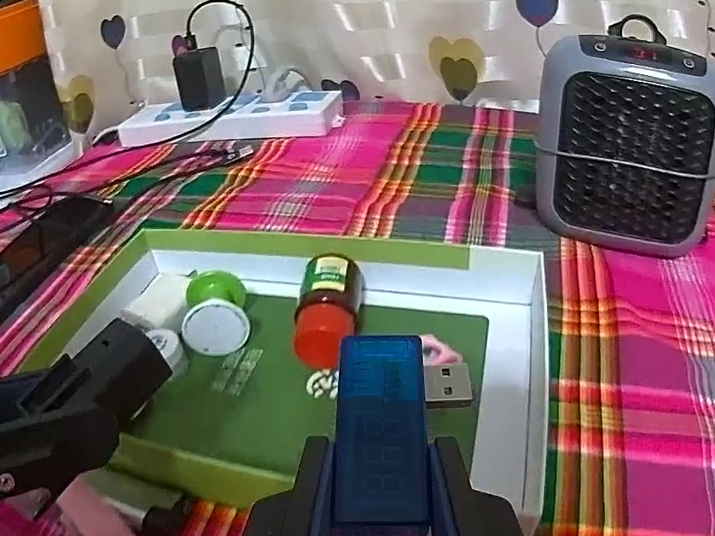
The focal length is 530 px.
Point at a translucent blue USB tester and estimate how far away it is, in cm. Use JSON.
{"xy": [383, 431], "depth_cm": 11.9}
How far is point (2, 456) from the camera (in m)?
0.100
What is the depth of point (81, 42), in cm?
49.4
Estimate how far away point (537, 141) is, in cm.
29.9
